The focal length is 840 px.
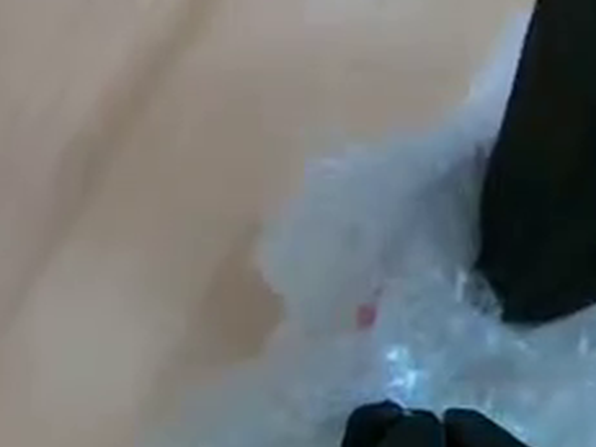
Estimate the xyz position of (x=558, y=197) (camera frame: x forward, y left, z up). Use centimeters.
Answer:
(10.7, -3.4, 0.3)

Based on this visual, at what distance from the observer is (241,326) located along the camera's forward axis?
0.199 meters

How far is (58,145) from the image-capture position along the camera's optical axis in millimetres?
202

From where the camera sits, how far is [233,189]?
0.207 m

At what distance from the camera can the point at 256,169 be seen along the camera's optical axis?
0.685 feet

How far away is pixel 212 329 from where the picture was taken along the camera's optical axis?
198 millimetres

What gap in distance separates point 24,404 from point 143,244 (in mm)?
44

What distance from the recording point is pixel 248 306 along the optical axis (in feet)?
0.658

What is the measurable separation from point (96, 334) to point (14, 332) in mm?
17

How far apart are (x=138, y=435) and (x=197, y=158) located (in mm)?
66

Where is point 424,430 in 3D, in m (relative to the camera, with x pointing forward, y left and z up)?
(0.093, -0.015, -0.024)

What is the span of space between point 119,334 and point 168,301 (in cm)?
1.3

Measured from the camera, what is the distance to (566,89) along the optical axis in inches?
4.01

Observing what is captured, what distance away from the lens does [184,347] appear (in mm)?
196

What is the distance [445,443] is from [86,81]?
144 millimetres

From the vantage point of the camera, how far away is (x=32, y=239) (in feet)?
0.643

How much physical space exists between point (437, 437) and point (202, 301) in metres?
0.113

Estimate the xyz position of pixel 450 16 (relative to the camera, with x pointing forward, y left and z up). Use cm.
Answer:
(22.8, -4.1, 5.5)
